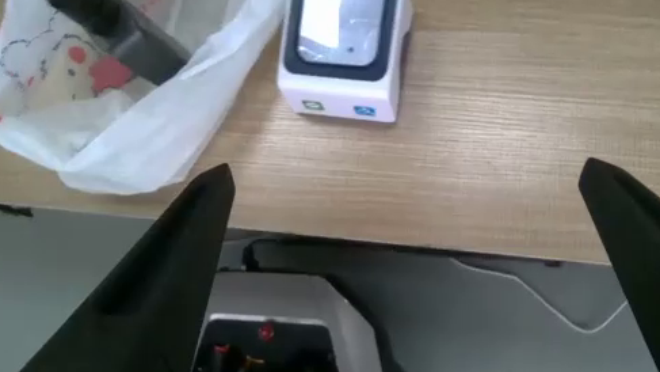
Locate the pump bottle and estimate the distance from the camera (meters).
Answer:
(110, 18), 0.355 meters

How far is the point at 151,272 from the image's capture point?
0.285 ft

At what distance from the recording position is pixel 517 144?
0.354 metres

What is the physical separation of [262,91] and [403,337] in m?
0.806

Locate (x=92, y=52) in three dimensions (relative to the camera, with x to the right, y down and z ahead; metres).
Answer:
(-0.231, -0.131, 0.460)

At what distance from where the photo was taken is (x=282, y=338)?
32.19 inches

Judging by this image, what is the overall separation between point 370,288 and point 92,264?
2.496ft

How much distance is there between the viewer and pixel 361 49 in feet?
1.106

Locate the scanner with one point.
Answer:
[342, 40]

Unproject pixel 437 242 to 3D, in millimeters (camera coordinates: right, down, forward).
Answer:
(88, 46, 354)

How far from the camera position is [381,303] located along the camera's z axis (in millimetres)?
1063

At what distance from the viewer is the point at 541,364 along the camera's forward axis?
3.159 ft

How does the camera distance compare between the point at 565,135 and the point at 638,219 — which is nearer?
the point at 638,219

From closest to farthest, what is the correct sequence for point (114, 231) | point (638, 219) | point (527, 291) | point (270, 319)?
1. point (638, 219)
2. point (270, 319)
3. point (527, 291)
4. point (114, 231)

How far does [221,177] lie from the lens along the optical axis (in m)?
0.116

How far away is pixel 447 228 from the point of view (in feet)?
1.161

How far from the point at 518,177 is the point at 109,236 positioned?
1186 mm

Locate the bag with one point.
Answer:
(141, 86)

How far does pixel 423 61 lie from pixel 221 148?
0.196m

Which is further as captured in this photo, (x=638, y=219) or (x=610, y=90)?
(x=610, y=90)
